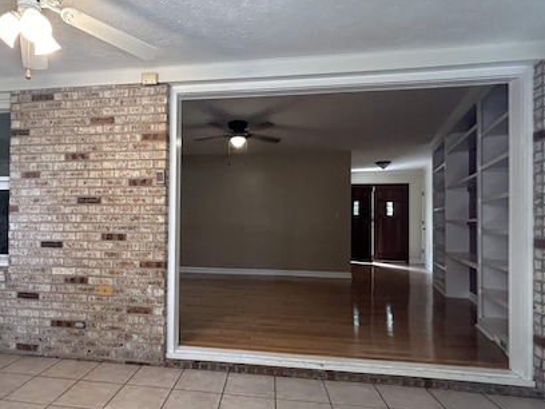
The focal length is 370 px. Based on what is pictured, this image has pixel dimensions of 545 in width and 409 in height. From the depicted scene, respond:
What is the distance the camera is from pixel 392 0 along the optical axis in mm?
2067

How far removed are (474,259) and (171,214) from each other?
11.9ft

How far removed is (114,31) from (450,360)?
3054mm

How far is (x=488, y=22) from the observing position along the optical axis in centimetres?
237

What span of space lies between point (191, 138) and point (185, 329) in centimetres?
327

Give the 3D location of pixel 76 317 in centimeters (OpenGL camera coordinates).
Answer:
(-154, -89, -262)

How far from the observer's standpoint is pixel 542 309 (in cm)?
261

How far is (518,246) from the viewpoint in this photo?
274 cm

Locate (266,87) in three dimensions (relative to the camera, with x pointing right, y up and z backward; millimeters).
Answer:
(-73, 880, -2831)

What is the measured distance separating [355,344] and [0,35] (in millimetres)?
3184

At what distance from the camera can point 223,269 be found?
7.29 metres

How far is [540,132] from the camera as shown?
8.85 feet

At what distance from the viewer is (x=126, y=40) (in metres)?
1.76

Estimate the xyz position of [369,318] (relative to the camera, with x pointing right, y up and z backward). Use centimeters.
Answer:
(99, -124, -411)

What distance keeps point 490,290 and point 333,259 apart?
336cm

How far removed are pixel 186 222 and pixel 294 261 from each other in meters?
2.32

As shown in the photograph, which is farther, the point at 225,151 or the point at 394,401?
the point at 225,151

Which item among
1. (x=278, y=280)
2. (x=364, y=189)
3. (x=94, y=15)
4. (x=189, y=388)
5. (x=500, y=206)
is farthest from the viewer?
(x=364, y=189)

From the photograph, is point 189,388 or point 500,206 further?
point 500,206

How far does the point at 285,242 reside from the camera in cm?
725

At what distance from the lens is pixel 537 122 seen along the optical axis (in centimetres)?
272

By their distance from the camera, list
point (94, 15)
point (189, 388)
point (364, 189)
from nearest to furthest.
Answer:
point (94, 15), point (189, 388), point (364, 189)

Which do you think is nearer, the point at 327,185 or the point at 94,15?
the point at 94,15
